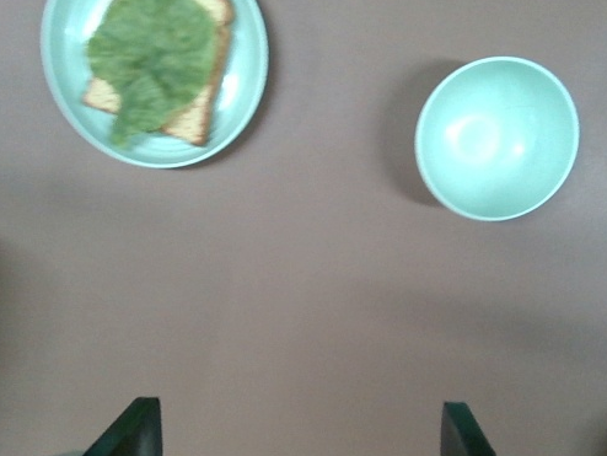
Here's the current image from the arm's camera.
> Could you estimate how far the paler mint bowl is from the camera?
17.3 inches
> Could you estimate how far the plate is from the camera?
16.4 inches
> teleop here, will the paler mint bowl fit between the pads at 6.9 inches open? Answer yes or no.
yes
